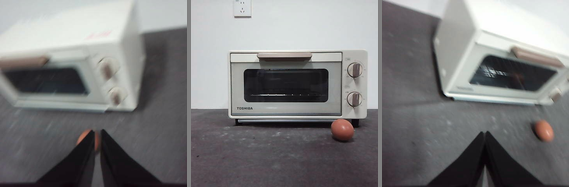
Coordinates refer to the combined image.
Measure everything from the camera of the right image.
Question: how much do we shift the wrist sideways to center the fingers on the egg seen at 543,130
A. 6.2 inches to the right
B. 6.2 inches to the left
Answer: A

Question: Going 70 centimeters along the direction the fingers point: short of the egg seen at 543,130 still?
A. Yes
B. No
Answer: B

